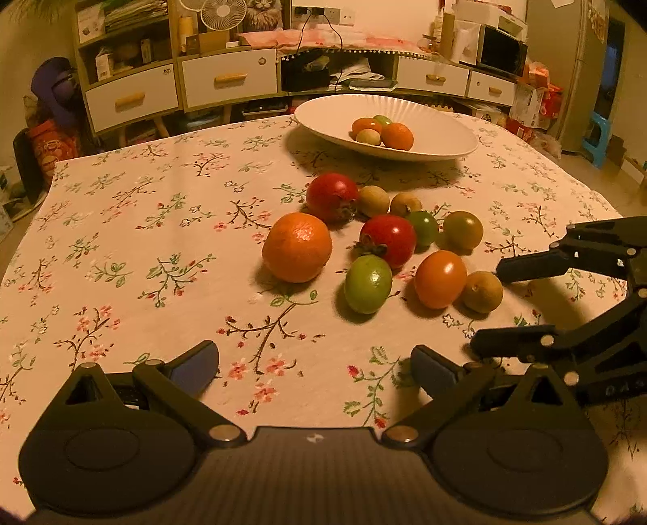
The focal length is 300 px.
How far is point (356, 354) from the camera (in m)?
0.154
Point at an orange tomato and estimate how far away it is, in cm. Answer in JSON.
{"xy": [441, 276], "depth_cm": 16.2}
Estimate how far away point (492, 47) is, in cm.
103.8
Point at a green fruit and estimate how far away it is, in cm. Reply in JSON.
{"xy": [369, 278], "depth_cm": 16.2}
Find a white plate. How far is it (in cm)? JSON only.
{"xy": [441, 137], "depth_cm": 32.1}
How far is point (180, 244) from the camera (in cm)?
20.7
